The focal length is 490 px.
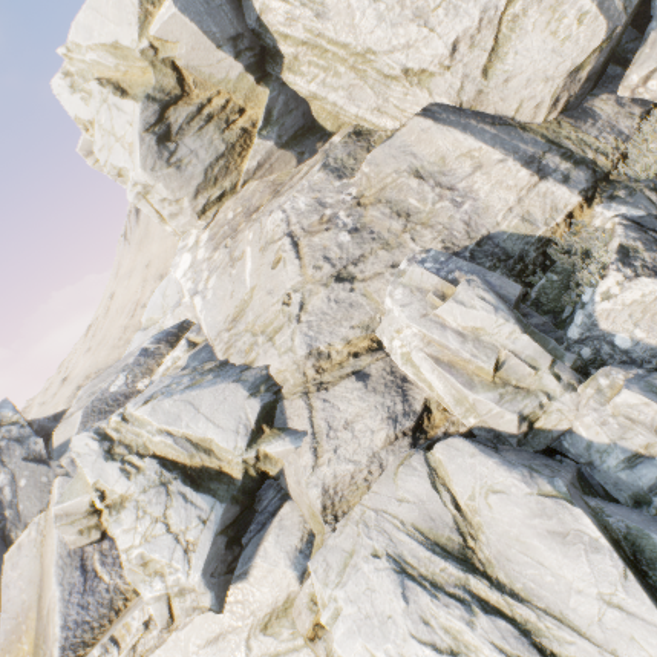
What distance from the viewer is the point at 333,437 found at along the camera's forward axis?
32.6ft

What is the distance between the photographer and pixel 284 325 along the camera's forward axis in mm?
12139

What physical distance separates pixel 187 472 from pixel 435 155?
950cm

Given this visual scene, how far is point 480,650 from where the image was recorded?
6214 mm

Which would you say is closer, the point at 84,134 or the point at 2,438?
the point at 2,438

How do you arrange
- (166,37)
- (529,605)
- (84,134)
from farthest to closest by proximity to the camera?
1. (84,134)
2. (166,37)
3. (529,605)

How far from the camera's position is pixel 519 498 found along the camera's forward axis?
702 centimetres

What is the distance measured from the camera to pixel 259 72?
15.5 metres

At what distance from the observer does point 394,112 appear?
548 inches

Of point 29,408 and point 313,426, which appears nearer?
point 313,426

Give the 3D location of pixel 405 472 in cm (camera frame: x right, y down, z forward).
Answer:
(144, 262, 895)

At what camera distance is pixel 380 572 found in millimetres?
7780

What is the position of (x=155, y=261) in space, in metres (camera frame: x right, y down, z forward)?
(-16.50, -6.68, 50.16)

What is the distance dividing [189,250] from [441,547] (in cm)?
1344

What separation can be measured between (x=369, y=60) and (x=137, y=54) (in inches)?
297

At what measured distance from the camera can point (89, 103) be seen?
730 inches

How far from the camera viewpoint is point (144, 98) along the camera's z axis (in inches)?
633

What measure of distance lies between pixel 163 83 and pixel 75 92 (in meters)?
5.07

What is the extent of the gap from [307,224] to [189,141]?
6060 millimetres

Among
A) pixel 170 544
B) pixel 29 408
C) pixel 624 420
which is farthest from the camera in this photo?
pixel 29 408

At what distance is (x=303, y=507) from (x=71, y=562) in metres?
6.21

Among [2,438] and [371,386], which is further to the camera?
[2,438]

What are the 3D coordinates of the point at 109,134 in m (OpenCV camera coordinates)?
(-7.43, -6.77, 17.81)
